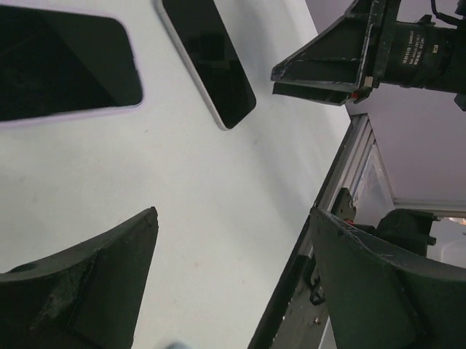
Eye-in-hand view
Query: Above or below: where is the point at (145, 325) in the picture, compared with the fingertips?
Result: Below.
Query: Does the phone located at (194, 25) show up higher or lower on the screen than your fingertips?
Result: Higher.
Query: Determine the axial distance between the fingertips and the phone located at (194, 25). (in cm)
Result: 21.7 centimeters.
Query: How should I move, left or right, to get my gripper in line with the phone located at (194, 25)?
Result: Left.
